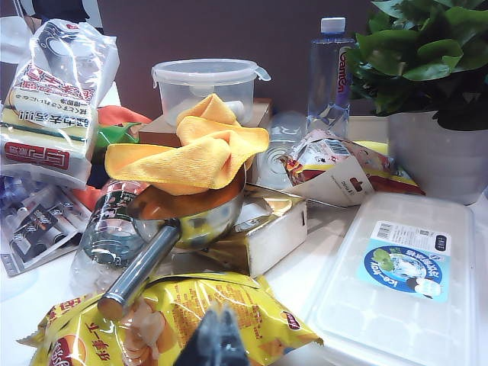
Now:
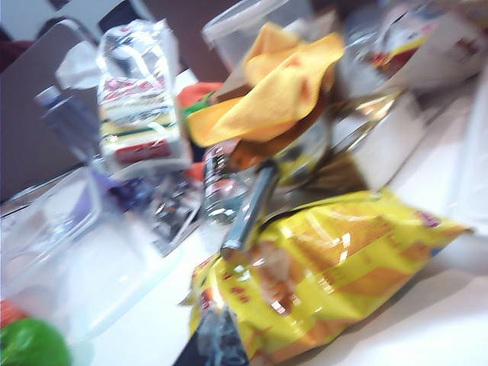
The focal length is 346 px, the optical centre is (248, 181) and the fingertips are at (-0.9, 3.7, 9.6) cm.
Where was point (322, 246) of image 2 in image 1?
[197, 321]
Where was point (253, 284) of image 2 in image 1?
[117, 342]
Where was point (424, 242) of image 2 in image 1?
[281, 341]
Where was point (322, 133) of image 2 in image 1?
[230, 211]
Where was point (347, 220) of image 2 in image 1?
[226, 302]
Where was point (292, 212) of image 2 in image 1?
[180, 278]
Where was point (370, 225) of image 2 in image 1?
[244, 313]
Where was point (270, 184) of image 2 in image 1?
[168, 244]
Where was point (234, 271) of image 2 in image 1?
[102, 322]
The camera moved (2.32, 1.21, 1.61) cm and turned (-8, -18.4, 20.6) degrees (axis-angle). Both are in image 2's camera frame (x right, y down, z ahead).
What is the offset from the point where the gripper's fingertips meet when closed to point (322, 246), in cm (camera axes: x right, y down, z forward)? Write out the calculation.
Match in image 1: (197, 321)
Lens distortion: small
Corrected for the turn = (197, 321) rotated by (8, 18.4, -20.6) degrees = (350, 260)
Parallax in x = 350 − 322 = 28 px
Pixels from centre = 350 − 248 = 102 px
Depth = (focal length × move right − pixels from centre × move ahead) / parallax = (346 × 2.32 − 102 × 1.61) / 28 = (802.72 − 164.22) / 28 = 638.5 / 28 = 22.8 cm
Right of the camera = (x − centre x) × depth / focal length = (322 − 248) × 22.8 / 346 = 4.9 cm
Down from the camera = (y − centre y) × depth / focal length = (246 − 181) × 22.8 / 346 = 4.3 cm
Offset = (right, down, depth) − fingertips = (4.9, 4.3, 22.8) − (-0.9, 3.7, 9.6) = (5.8, 0.6, 13.2) cm
If I closed now, would that point be between the fingertips? no
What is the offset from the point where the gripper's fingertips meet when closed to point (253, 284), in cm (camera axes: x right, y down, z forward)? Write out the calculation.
Match in image 1: (117, 342)
Lens distortion: small
Corrected for the turn = (117, 342) rotated by (8, 18.4, -20.6) degrees = (285, 295)
Parallax in x = 285 − 253 = 32 px
Pixels from centre = 285 − 248 = 37 px
Depth = (focal length × move right − pixels from centre × move ahead) / parallax = (346 × 2.32 − 37 × 1.61) / 32 = (802.72 − 59.57) / 32 = 743.15 / 32 = 23.2 cm
Right of the camera = (x − centre x) × depth / focal length = (253 − 248) × 23.2 / 346 = 0.3 cm
Down from the camera = (y − centre y) × depth / focal length = (284 − 181) × 23.2 / 346 = 6.9 cm
Offset = (right, down, depth) − fingertips = (0.3, 6.9, 23.2) − (-0.9, 3.7, 9.6) = (1.2, 3.2, 13.6) cm
If I closed now, would that point be between the fingertips? no
